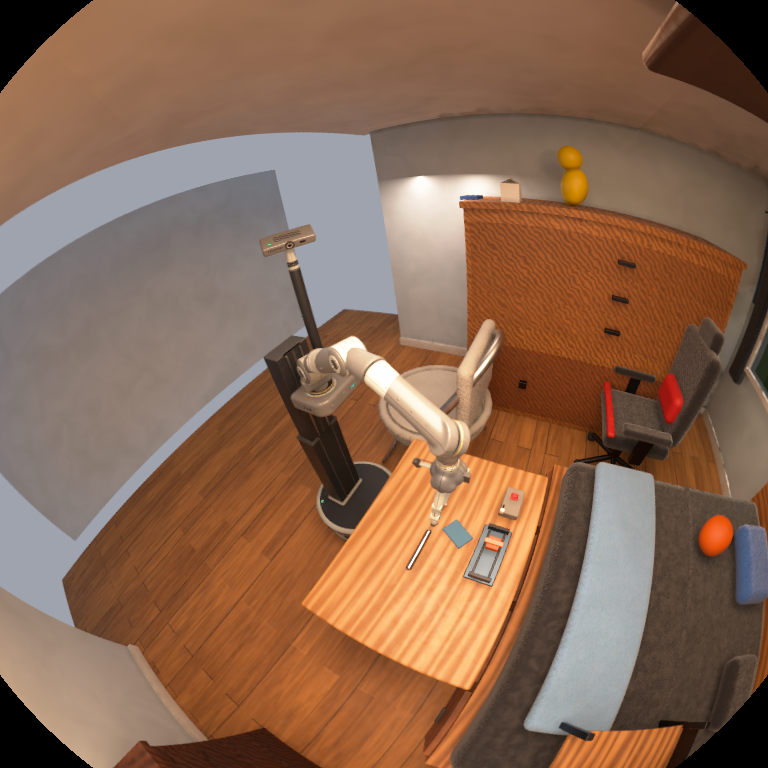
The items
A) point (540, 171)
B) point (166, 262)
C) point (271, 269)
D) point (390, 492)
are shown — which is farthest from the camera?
point (271, 269)

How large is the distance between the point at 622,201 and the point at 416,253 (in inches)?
87.30

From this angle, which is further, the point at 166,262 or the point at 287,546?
the point at 166,262

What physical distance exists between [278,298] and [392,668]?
182.01 inches

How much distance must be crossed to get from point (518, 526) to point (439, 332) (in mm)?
2715

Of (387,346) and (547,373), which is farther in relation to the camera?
(387,346)

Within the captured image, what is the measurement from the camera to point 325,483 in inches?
69.49

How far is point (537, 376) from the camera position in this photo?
2220 mm

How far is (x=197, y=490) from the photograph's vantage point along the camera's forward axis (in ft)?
7.749

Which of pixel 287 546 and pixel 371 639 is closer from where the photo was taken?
pixel 371 639

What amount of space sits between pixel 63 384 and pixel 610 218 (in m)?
4.899

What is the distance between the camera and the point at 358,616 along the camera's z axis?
0.878 metres

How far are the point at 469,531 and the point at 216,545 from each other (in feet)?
6.786

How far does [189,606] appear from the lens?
1431 millimetres

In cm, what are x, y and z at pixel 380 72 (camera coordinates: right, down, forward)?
(-1.8, -156.9, 85.4)

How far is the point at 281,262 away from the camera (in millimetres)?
4046

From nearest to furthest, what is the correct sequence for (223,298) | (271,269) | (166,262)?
1. (166,262)
2. (223,298)
3. (271,269)

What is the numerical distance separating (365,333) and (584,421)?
3.148 meters

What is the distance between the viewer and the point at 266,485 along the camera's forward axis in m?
2.363

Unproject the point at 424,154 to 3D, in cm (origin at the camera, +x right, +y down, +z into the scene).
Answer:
(39.4, -223.2, 219.2)

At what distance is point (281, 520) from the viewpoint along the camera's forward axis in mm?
2071

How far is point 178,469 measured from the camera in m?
2.600

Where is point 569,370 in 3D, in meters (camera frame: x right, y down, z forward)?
(1.499, -0.109, 2.017)
